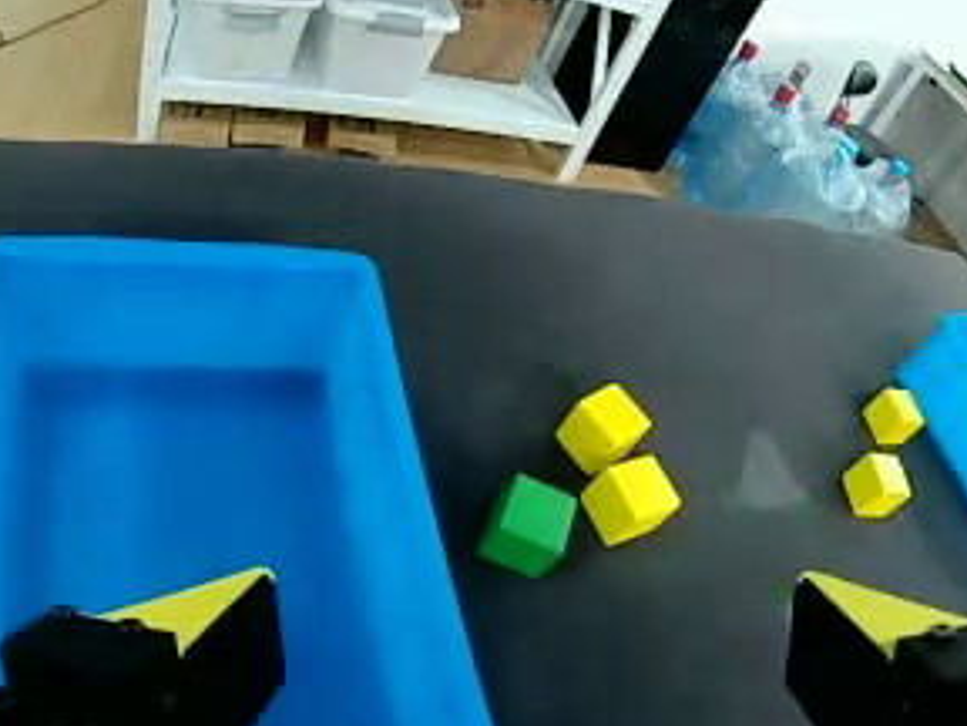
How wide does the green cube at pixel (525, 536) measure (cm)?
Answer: 3.5 cm
